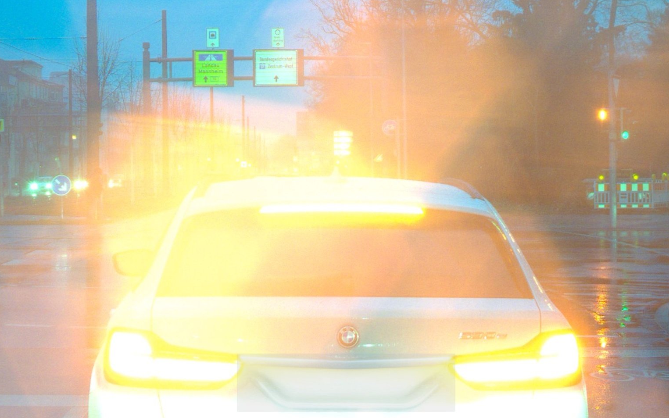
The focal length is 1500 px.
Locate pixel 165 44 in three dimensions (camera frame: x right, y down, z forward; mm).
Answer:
(-7784, -7496, 68800)

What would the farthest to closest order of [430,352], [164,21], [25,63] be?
[164,21] → [25,63] → [430,352]

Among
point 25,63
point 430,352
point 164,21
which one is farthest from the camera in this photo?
point 164,21

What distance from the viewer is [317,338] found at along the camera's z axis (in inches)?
192

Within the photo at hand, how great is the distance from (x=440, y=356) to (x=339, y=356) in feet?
1.07

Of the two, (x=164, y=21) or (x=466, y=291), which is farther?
(x=164, y=21)

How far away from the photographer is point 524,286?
4.92 meters

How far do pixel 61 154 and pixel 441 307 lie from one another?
4056cm

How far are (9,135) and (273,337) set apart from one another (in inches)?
1770

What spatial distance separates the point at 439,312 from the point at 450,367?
18 cm

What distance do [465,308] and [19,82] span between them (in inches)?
1778

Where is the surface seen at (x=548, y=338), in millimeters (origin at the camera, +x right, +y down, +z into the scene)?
(698, 421, 4928)

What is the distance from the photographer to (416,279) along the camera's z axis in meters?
4.92

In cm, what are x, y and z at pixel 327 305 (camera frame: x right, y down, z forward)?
(-2, 31, 489)

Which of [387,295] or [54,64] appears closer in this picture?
[387,295]

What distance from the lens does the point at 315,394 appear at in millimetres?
4838

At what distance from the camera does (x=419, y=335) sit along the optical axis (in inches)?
192

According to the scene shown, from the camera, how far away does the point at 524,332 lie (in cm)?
492

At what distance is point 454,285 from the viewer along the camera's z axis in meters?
4.90

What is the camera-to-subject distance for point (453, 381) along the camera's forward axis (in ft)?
16.0

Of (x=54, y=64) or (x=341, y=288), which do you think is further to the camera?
(x=54, y=64)

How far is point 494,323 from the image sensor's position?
4.92 meters

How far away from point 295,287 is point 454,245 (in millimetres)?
535
